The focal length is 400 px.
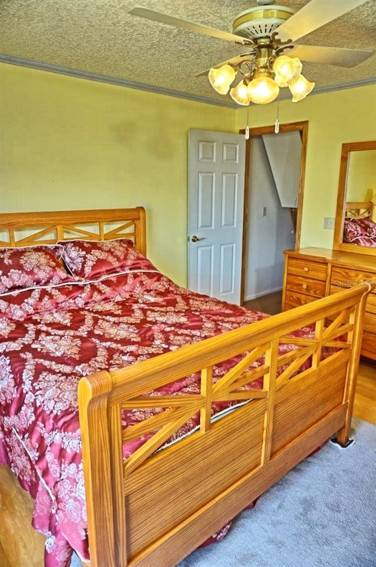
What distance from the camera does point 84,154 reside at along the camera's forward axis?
3.27 metres

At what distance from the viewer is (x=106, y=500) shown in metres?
1.17

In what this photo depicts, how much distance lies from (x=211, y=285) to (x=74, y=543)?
319 centimetres

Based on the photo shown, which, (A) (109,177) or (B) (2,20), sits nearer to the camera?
(B) (2,20)

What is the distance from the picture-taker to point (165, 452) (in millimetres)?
1332

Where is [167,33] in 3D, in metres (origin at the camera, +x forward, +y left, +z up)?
(2.21, 0.12, 1.40)

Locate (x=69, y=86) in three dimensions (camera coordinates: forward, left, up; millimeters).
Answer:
(3078, 922, 1538)

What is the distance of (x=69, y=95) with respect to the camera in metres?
3.09

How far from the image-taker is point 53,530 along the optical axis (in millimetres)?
1447

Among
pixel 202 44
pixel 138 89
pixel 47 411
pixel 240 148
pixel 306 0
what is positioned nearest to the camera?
pixel 47 411

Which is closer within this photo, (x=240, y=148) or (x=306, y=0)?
(x=306, y=0)

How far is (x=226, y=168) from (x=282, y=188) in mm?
1132

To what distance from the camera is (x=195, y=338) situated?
214 cm

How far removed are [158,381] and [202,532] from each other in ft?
2.44

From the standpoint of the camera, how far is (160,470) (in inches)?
52.1

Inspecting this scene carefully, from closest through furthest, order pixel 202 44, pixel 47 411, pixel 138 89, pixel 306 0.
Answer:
pixel 47 411 → pixel 306 0 → pixel 202 44 → pixel 138 89

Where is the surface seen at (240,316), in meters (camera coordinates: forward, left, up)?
(2.45, -0.33, -0.21)

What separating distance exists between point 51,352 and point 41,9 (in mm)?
1691

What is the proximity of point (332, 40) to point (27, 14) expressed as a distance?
5.62ft

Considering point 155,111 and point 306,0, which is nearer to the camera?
point 306,0

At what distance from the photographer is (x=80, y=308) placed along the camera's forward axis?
2.63 metres

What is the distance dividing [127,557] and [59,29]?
2.55m

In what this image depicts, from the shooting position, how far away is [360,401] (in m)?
2.85
